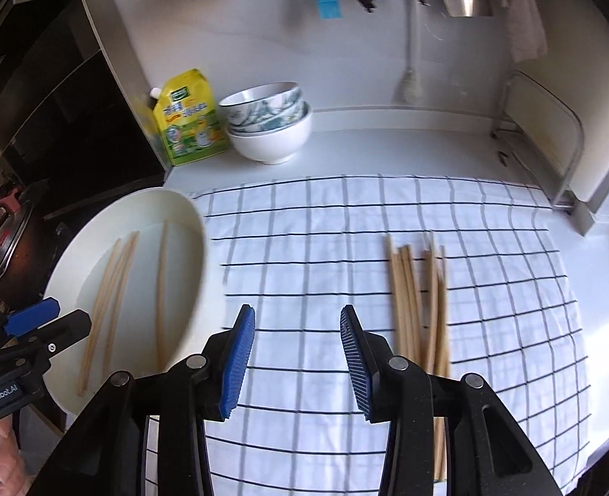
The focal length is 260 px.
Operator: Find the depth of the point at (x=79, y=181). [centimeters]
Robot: 42
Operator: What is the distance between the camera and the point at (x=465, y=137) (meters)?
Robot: 0.40
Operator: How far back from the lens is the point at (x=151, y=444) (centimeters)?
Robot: 18
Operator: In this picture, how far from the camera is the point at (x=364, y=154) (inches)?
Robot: 15
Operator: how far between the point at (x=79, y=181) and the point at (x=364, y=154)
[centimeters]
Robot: 63
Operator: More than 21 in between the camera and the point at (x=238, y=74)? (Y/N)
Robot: N
